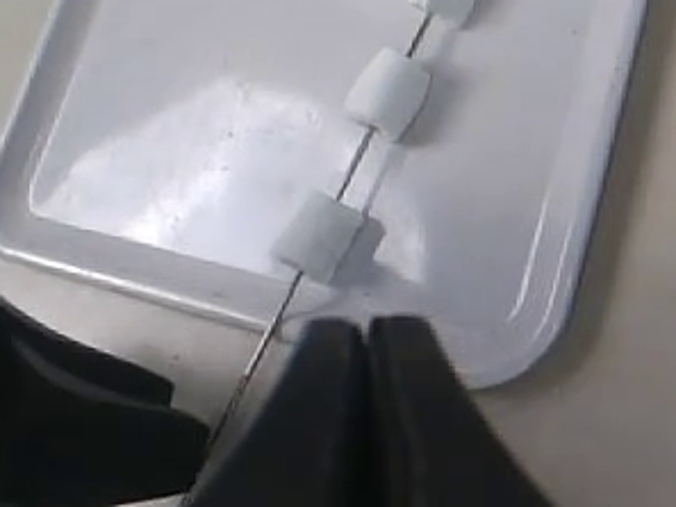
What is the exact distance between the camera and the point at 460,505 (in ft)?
0.275

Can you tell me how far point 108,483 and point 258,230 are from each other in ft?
0.357

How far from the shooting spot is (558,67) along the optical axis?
14.02 inches

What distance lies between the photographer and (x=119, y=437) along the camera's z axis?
32.5 centimetres

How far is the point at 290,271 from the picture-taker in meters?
0.389

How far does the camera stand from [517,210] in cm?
35.1

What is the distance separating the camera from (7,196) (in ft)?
1.527

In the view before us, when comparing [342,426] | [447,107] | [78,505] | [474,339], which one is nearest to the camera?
[342,426]

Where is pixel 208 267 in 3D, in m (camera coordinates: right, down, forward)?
(-0.046, 0.005, 0.406)

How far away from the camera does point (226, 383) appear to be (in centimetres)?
39.3

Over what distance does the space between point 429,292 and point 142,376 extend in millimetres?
96

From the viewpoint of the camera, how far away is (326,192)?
15.36 inches

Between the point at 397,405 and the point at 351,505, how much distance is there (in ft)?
0.039

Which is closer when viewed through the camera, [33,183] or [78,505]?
[78,505]

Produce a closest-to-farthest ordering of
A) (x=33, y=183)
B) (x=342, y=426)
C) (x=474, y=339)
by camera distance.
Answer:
(x=342, y=426) < (x=474, y=339) < (x=33, y=183)

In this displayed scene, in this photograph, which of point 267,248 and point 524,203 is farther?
point 267,248

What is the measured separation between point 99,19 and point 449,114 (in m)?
0.180

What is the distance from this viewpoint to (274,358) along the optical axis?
38.4 cm

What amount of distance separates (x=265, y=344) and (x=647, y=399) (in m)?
0.129

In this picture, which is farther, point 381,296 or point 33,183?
point 33,183

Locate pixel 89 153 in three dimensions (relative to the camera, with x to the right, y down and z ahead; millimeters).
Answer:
(-100, -40, 454)

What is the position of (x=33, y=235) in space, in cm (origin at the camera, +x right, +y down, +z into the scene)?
(-12.1, -0.8, 45.3)

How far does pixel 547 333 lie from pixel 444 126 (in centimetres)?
8.2
